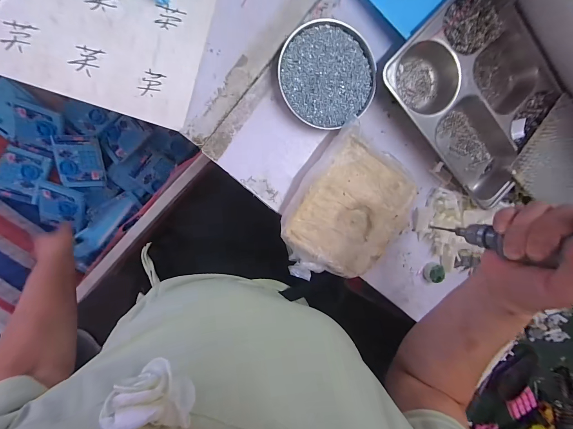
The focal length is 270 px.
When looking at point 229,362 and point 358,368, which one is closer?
point 229,362

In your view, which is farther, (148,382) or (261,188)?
(261,188)

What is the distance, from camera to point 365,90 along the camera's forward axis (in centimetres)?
38.5

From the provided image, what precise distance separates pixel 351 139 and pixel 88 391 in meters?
0.378

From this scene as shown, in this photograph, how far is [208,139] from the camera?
0.371m

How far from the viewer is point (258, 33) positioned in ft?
1.171

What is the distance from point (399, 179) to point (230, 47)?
0.989ft

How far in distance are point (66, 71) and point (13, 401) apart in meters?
0.343

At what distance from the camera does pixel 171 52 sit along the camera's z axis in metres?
0.343

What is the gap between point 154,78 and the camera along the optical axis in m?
0.344

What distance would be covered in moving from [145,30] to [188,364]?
0.382 m

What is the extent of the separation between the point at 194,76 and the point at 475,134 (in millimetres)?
440

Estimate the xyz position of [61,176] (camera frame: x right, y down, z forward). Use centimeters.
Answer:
(-71.4, -12.0, 85.9)

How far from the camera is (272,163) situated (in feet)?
1.299

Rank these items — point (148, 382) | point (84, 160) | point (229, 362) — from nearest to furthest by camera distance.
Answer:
1. point (148, 382)
2. point (229, 362)
3. point (84, 160)

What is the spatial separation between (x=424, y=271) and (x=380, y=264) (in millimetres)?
88

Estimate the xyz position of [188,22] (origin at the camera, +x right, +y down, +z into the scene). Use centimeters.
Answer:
(-12.3, -24.2, 34.2)

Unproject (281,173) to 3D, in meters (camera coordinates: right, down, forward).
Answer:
(-0.008, -0.061, 0.399)

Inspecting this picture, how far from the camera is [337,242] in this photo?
16.01 inches

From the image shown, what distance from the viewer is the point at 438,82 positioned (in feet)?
1.354

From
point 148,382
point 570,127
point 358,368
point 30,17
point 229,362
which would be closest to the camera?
point 148,382

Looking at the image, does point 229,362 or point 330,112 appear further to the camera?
point 330,112

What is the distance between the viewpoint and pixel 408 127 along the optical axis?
429 mm
